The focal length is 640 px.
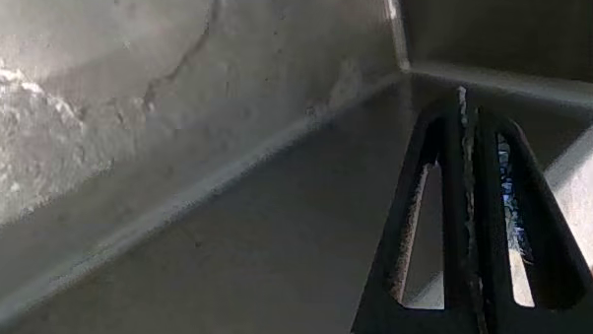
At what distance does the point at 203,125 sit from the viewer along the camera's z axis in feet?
1.618

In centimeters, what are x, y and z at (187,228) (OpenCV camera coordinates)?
(-7.3, 4.2, 46.6)

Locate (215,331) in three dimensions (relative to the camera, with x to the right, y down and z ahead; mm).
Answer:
(-44, 93, 375)

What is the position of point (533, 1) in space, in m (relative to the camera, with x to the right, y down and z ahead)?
(0.185, -0.130, 0.476)

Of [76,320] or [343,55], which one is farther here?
[343,55]

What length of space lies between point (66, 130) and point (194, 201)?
107mm

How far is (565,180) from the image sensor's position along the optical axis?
1.403 feet

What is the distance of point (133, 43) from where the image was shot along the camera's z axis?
445 millimetres

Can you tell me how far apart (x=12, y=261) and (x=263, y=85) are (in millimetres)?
215

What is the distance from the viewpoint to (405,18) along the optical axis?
1.899 ft

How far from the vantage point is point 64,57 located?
1.367ft

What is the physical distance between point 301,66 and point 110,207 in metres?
0.192

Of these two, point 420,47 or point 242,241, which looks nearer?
point 242,241

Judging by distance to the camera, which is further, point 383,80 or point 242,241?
point 383,80

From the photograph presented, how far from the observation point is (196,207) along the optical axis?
19.13 inches

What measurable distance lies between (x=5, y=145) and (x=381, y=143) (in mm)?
262

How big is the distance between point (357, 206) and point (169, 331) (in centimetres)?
14.7

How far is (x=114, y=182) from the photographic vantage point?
0.454m

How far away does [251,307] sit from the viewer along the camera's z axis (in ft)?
1.263

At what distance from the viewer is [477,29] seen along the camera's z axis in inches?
20.60

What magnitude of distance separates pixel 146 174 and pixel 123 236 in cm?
4.5
